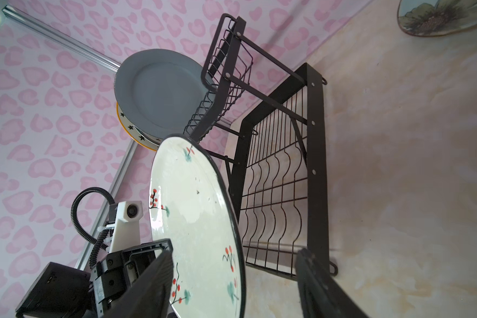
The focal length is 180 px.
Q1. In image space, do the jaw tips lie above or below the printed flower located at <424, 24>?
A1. Below

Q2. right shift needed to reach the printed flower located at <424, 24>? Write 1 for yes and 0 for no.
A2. 1

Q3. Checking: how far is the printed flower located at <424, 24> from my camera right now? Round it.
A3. 27 cm

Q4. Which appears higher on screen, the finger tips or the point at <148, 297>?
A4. The finger tips

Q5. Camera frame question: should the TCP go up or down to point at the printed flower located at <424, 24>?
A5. Up

